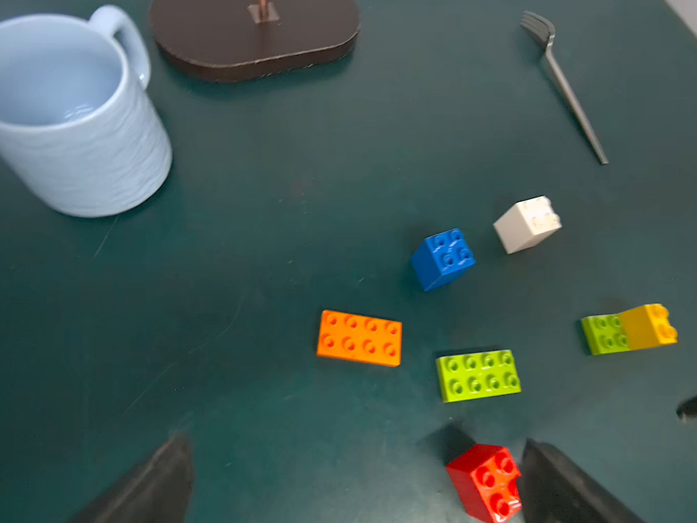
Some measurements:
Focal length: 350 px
- quick q: point (73,396) farther from cam than point (693,248)? Reply YES or NO.
= NO
- How far off is point (663,212) from whoever took this picture? In millimetres, please. Number only.
= 381
- What's the camera depth reading for point (50,43)? In millimetres, please. Number only.
= 240
- Depth of point (272,468) from the viewer? In millimetres, please. Number only.
= 228
- nearer the camera? point (12,269) or point (323,81)
= point (12,269)
- What distance separates point (693,248) from point (73,396)? In millimetres, please. Number only.
= 576
- Please estimate how far point (663,212) lies from point (272,468). In millimetres, please. Number only.
= 467
- Find the real distance, not the image one, between point (50,43) and point (323,81). In millimetres, please. Number only.
= 218
